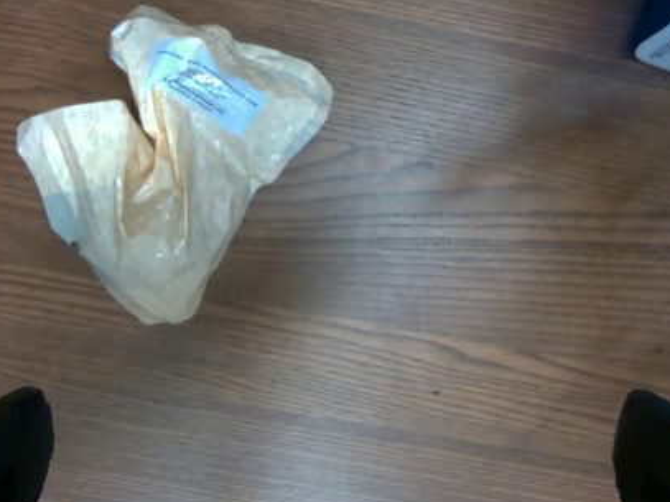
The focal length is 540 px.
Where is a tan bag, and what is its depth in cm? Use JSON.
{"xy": [147, 188], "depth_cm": 30.1}
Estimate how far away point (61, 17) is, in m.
0.35
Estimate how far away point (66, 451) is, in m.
0.38
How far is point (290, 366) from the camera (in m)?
0.38
